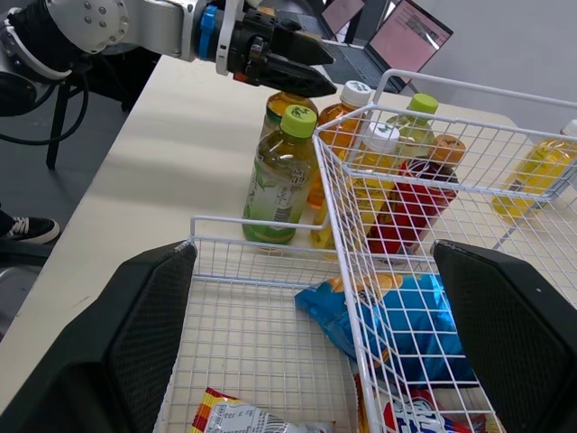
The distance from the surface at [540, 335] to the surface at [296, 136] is 26.5 centimetres.
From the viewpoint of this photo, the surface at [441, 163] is 32.8 centimetres away.
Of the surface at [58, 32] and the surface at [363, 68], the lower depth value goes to the surface at [58, 32].
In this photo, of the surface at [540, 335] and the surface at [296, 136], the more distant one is the surface at [296, 136].
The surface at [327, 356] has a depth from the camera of 30.3 centimetres.
